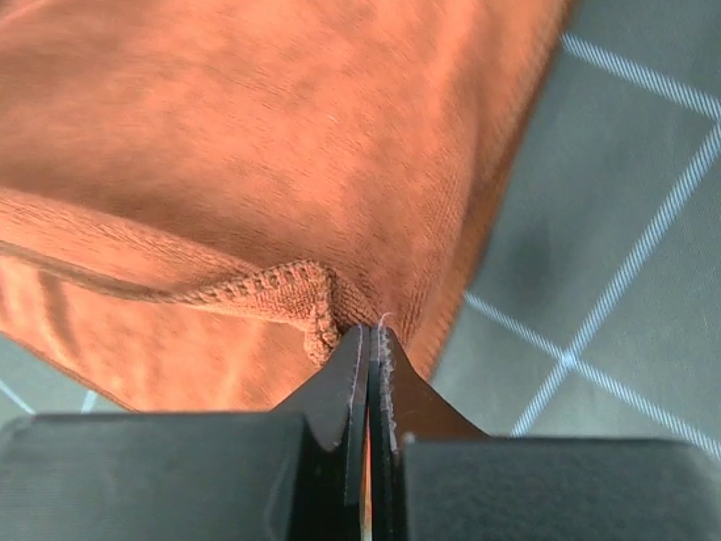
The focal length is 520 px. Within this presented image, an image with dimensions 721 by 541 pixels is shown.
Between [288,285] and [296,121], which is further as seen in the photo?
[296,121]

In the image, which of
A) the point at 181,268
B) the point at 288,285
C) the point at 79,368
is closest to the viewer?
the point at 288,285

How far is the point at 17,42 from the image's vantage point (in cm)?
22.8

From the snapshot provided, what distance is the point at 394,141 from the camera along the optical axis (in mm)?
203

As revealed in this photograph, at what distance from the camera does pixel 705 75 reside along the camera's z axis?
0.181 meters

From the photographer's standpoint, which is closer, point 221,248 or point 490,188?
point 221,248

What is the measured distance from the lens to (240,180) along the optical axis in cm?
20.6

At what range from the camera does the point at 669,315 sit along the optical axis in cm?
19.3

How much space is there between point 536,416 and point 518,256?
69mm

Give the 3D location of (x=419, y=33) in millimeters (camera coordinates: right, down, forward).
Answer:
(24, -95, 206)

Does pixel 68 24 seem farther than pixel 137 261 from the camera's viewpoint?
Yes

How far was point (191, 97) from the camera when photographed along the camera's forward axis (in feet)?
0.729

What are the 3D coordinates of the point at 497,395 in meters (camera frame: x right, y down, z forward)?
(0.060, 0.055, 0.222)

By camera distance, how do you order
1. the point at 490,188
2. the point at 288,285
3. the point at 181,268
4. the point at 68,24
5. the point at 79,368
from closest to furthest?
1. the point at 288,285
2. the point at 181,268
3. the point at 490,188
4. the point at 68,24
5. the point at 79,368

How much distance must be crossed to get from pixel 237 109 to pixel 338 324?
0.386ft

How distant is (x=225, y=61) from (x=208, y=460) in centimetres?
22.3

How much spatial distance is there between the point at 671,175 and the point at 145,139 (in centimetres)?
20.9

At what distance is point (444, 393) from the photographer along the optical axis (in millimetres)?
231

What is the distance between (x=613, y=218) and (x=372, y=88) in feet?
0.359

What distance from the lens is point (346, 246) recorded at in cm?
18.8

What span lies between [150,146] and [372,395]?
164 mm

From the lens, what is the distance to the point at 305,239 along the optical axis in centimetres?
19.1

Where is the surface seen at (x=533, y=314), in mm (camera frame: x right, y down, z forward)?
(73, 18, 213)
